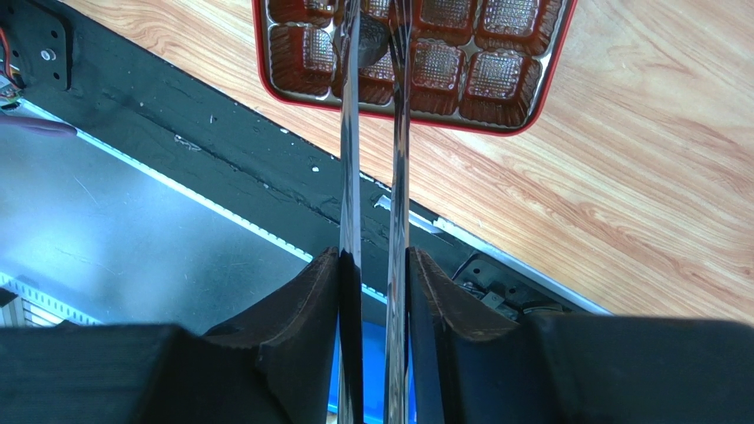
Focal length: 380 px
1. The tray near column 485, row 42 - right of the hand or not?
Yes
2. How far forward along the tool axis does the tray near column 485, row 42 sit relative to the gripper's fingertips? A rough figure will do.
0.14 metres or so.
